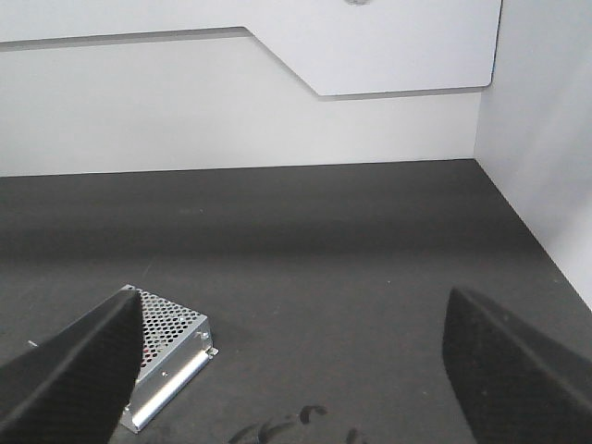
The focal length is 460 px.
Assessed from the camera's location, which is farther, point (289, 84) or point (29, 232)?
point (289, 84)

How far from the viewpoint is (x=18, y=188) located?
2.679 feet

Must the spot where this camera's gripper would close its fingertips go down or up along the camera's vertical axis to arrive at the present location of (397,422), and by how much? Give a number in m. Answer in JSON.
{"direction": "down", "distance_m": 0.135}

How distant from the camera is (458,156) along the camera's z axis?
2.598ft

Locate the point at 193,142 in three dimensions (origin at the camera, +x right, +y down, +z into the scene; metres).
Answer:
(-0.178, -0.114, 0.809)

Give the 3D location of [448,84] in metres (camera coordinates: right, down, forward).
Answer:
(0.236, -0.189, 0.707)

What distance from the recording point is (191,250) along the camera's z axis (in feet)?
1.938

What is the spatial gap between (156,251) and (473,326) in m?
0.541

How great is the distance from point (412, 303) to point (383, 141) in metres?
0.382

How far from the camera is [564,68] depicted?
1.600ft

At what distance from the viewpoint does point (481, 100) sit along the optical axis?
2.428ft

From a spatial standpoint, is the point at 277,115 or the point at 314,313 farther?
the point at 277,115

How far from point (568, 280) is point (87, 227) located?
619 mm

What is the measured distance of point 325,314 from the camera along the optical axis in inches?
18.30

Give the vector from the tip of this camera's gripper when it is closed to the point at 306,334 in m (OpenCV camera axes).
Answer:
(0.012, 0.093, 0.321)

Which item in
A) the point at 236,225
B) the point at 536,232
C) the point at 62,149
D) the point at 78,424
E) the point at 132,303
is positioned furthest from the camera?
the point at 62,149

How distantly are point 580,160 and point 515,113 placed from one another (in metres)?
0.174

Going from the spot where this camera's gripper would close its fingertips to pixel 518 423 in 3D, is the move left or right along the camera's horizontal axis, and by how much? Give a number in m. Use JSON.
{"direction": "right", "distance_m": 0.042}

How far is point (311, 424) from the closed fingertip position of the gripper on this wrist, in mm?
273

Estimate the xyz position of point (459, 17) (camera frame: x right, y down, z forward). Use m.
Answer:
(0.236, -0.273, 0.661)

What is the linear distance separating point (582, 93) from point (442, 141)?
326 millimetres

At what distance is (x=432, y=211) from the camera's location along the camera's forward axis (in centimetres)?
63.7

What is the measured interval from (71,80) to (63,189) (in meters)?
0.186

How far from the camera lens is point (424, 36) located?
67.7cm

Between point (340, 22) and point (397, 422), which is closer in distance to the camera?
point (397, 422)

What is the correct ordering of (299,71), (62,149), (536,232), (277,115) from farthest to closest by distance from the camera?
(62,149)
(277,115)
(299,71)
(536,232)

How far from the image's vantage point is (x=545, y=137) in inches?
21.00
